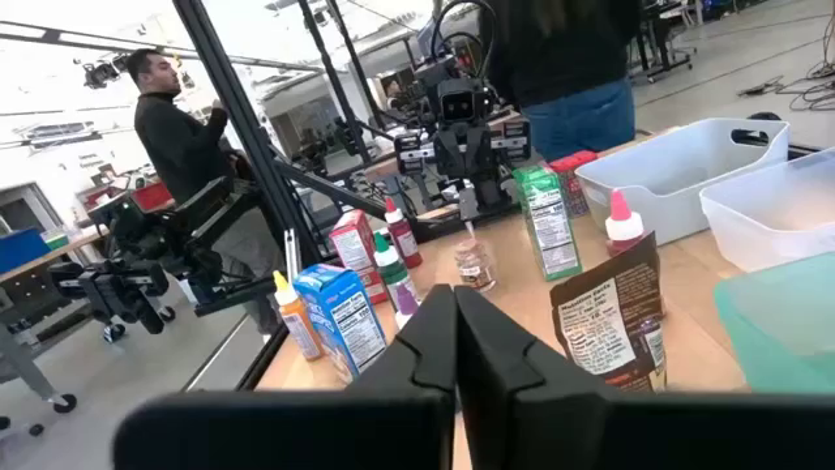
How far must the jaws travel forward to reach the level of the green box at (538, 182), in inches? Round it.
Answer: I'd say 14 in.
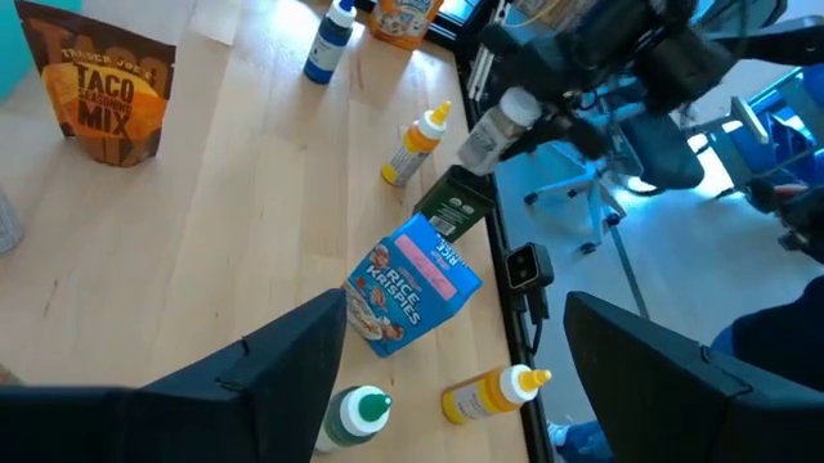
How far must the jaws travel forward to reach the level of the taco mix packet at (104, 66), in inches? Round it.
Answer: I'd say 8 in.
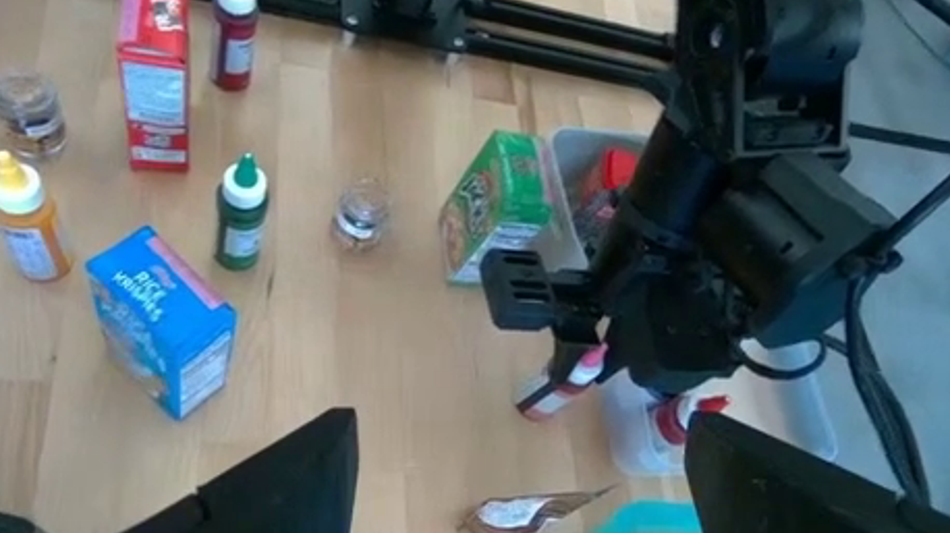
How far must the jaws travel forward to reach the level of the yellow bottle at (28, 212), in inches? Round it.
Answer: I'd say 12 in.
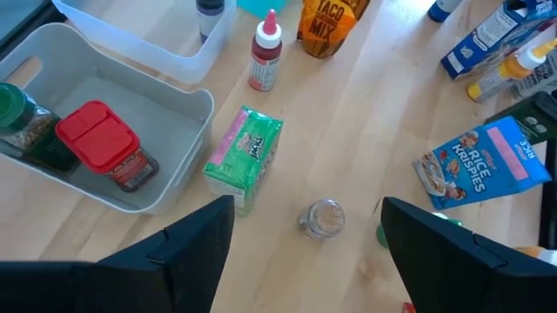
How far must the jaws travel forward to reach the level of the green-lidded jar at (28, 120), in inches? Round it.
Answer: I'd say 5 in.
